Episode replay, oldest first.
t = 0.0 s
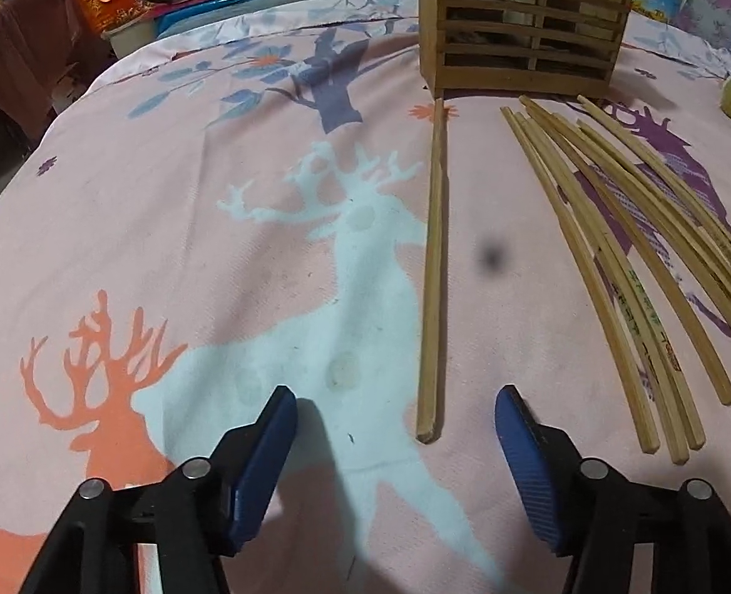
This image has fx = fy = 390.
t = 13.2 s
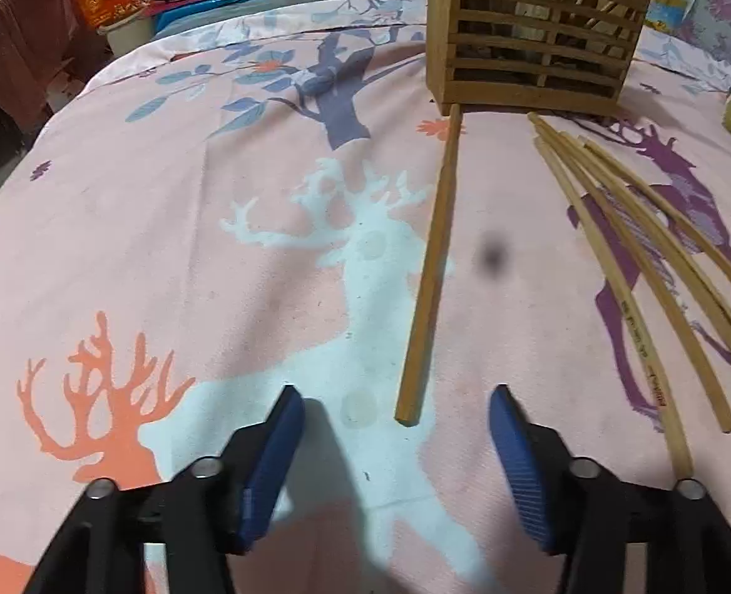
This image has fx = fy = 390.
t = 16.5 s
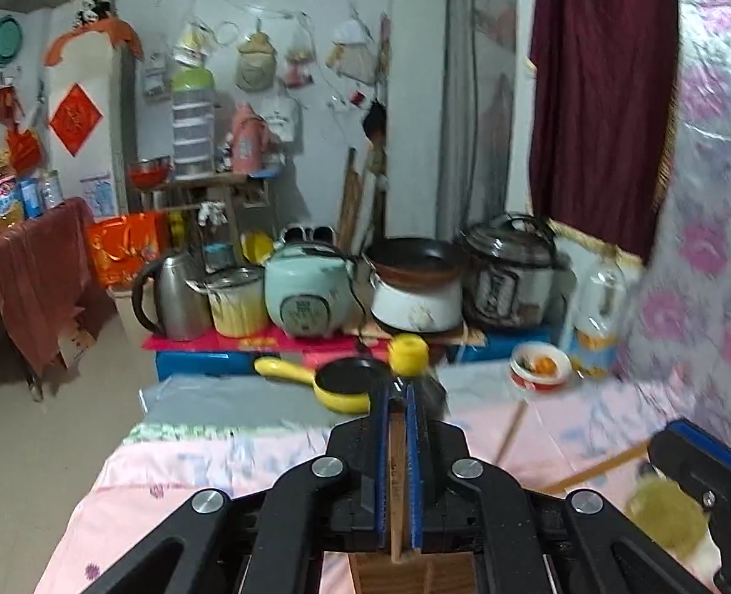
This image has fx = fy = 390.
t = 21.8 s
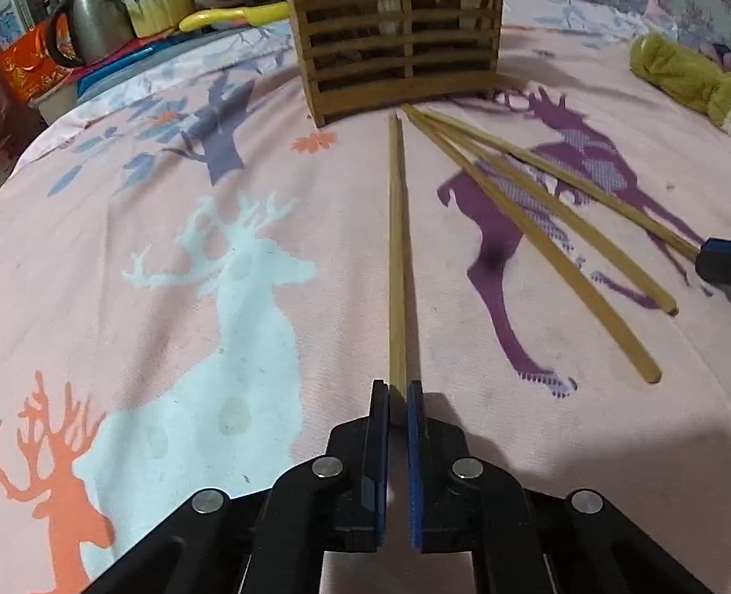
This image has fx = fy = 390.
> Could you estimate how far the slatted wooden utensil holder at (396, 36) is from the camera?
21.0 centimetres.
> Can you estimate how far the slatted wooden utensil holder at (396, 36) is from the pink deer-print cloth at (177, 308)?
21.0 centimetres.
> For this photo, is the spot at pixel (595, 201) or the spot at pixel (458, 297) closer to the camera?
The spot at pixel (458, 297).
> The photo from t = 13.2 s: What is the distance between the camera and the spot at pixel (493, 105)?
23.7 centimetres.
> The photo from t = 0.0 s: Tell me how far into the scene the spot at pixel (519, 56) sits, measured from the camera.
21.4 centimetres.
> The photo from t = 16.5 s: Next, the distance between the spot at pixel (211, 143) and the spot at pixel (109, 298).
108.1 centimetres.
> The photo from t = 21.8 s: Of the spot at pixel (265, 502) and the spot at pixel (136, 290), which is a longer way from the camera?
The spot at pixel (136, 290).
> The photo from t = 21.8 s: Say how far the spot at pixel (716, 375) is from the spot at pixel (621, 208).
10.6 centimetres.
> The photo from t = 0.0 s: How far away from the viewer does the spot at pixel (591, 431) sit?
11.1 centimetres.
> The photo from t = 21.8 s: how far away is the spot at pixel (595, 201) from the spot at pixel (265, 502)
20.7 centimetres.
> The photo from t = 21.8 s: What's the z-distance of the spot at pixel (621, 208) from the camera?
17.6 centimetres.
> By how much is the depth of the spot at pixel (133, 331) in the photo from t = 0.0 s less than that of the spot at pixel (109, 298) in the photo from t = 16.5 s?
178.2 centimetres.
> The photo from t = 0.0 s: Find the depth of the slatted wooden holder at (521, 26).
19.0 centimetres.
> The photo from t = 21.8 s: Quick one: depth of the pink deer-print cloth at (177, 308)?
16.1 centimetres.
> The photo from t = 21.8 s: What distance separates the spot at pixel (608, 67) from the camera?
30.5 centimetres.
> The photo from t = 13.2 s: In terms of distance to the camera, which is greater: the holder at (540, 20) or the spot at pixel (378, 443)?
The holder at (540, 20).
